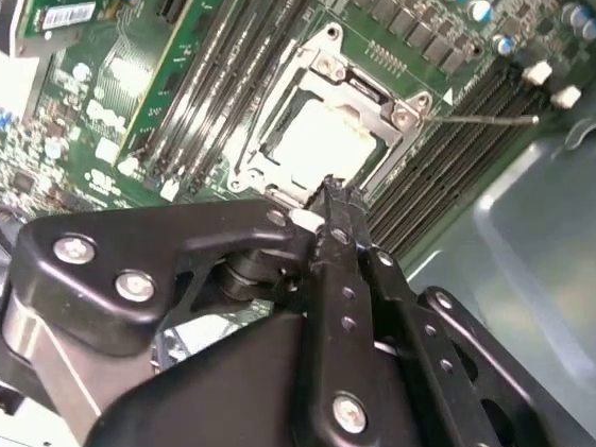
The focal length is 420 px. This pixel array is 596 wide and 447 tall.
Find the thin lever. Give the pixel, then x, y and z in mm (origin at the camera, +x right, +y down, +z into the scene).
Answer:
(491,119), at (98, -53, 211)

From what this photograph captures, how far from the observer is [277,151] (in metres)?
0.22

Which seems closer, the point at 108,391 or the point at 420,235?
the point at 108,391

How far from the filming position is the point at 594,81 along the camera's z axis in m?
0.20

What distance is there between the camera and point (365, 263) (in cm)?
13.0

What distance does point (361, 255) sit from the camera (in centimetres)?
12.9

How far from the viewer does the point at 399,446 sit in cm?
6.8

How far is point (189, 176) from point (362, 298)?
16.1 centimetres

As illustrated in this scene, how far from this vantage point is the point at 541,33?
0.19m

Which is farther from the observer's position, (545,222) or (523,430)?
(545,222)

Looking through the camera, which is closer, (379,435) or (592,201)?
(379,435)

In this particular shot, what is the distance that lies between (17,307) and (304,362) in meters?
0.05

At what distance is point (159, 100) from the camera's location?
19.7cm

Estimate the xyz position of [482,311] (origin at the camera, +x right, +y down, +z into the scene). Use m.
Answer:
(0.087, 0.042, 0.196)

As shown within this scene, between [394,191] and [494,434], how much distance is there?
0.573ft

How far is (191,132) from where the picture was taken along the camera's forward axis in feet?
0.73

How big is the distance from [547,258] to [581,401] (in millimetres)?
65

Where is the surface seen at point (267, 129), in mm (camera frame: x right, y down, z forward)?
(-16, -49, 219)
